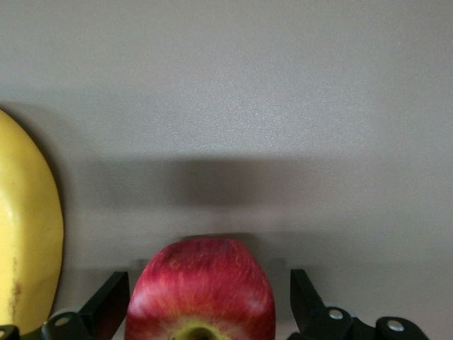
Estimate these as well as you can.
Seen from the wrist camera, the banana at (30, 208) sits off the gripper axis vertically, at 47 mm up.
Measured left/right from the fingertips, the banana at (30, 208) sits 87 mm left.
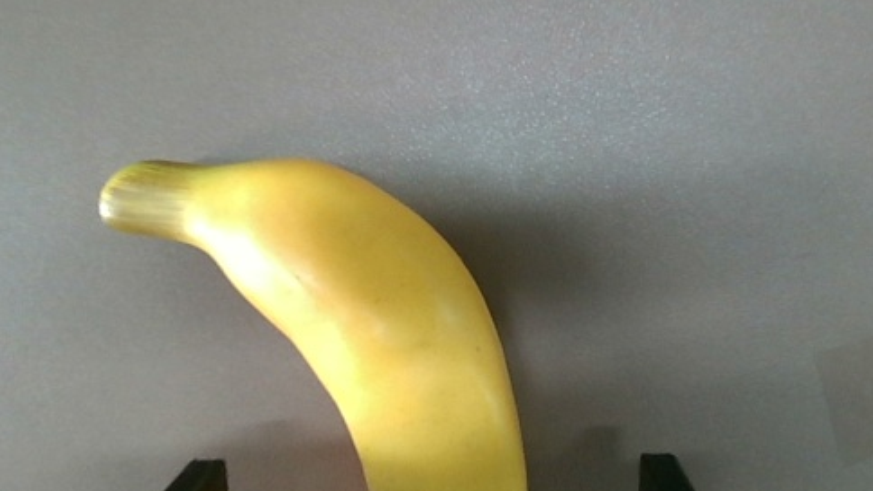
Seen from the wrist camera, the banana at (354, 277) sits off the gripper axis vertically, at 51 mm up.
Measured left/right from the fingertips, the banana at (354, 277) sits 15 mm left.
